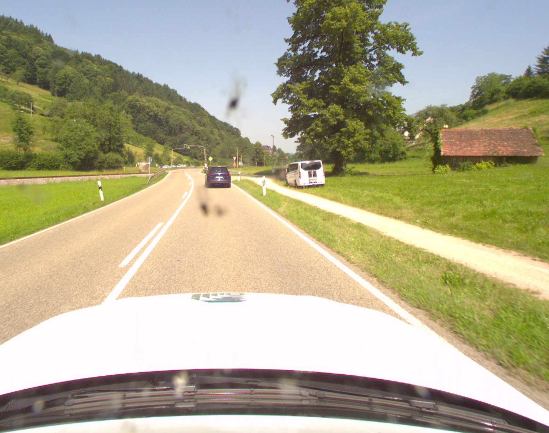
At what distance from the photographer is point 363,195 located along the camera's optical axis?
54.8 ft

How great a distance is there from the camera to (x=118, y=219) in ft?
31.8

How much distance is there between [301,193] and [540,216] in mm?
11532

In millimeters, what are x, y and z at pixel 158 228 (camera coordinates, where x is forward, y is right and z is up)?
(8368, -3046, -319)

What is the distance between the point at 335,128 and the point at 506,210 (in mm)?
27112

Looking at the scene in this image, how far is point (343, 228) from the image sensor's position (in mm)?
8549

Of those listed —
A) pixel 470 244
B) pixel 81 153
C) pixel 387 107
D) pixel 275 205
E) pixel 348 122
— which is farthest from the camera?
pixel 81 153

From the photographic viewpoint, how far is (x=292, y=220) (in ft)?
32.0

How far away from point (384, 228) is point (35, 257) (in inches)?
314

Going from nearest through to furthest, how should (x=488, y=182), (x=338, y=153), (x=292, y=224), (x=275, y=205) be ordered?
1. (x=292, y=224)
2. (x=275, y=205)
3. (x=488, y=182)
4. (x=338, y=153)

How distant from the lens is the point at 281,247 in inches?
265

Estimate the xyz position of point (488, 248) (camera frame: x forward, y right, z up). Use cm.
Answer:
(744, 401, -53)

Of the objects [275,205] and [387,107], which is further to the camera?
[387,107]

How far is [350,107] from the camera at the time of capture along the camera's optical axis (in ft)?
106

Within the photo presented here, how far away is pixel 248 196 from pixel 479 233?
1116 cm

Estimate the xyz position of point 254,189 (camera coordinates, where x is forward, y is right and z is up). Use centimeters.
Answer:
(2109, -139, 167)

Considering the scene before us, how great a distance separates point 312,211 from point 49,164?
237ft

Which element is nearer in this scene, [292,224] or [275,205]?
[292,224]

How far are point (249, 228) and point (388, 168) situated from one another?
4447 centimetres

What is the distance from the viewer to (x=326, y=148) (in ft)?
115

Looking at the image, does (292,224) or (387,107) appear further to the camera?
(387,107)

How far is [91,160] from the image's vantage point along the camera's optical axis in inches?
2778

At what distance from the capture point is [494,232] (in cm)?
825
